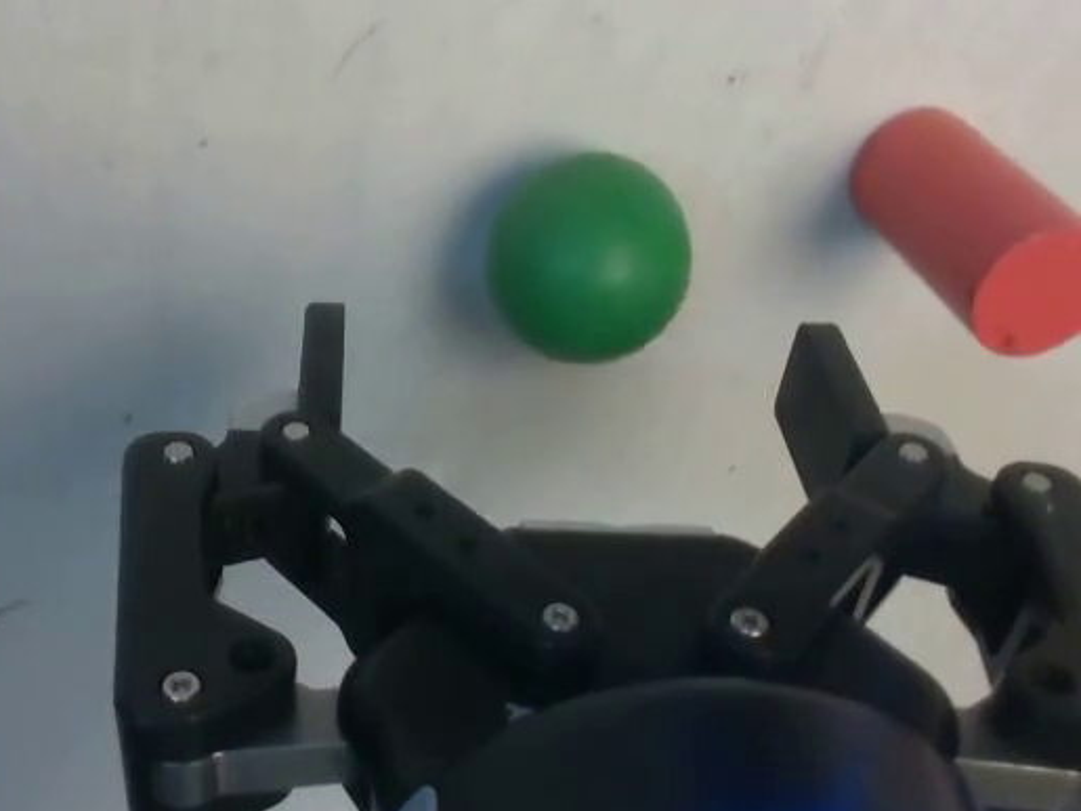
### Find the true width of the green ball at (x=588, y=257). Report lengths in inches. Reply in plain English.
The physical width of the green ball at (x=588, y=257) comes out to 1.7 inches.

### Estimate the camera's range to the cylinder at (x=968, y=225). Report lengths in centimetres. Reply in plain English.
From where the picture was taken, the cylinder at (x=968, y=225) is about 25.5 centimetres away.

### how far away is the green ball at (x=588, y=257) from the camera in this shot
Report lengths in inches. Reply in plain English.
The camera sees the green ball at (x=588, y=257) at a depth of 10.1 inches.

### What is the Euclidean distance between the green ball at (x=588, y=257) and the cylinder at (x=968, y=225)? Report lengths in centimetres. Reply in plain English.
Measured in 3D, the distance from the green ball at (x=588, y=257) to the cylinder at (x=968, y=225) is 7.5 centimetres.

